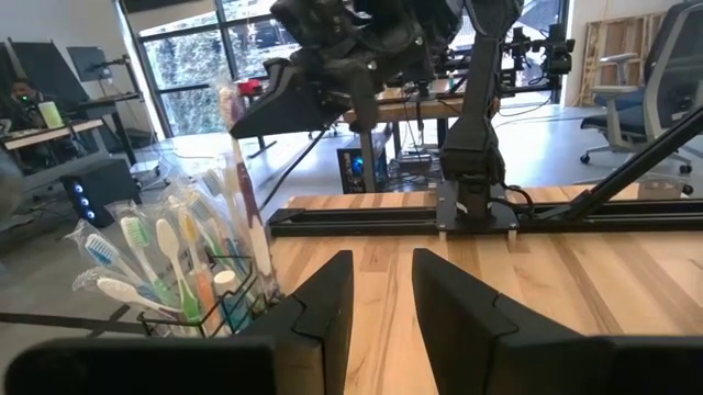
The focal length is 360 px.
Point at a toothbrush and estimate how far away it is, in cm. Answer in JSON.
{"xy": [167, 237], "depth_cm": 30.4}
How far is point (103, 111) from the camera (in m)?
3.597
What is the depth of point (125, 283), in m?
0.295
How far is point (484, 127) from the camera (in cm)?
52.5
